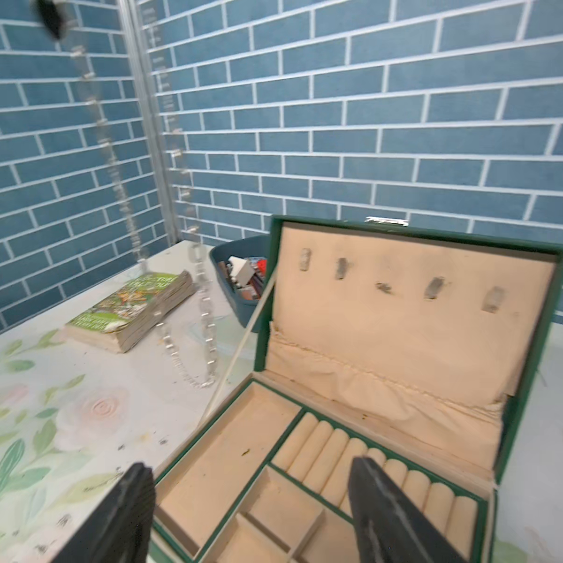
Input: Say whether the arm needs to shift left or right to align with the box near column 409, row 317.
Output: Should be right.
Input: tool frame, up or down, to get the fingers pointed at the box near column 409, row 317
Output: The gripper should go down.
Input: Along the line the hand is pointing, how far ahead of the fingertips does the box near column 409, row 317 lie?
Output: 18.3 centimetres ahead.
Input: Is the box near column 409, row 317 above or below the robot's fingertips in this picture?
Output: In the picture, the box near column 409, row 317 is above the robot's fingertips.
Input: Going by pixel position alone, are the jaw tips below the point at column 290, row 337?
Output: Yes.
